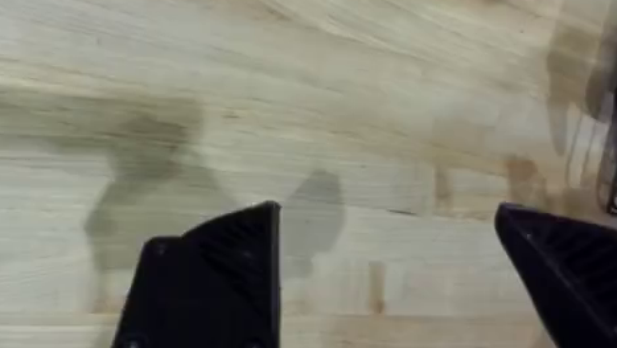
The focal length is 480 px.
[INFO] depth reading for the bare wooden table located at (61, 69): 0.306 m
[INFO] measured depth of the spot at pixel (192, 58): 0.346 m
[INFO] the spot at pixel (21, 0) distance to camera: 0.296 m
[INFO] the spot at pixel (452, 257) distance from lens: 0.457 m
[INFO] the bare wooden table located at (61, 69) distance from the spot at pixel (395, 105): 0.267 m
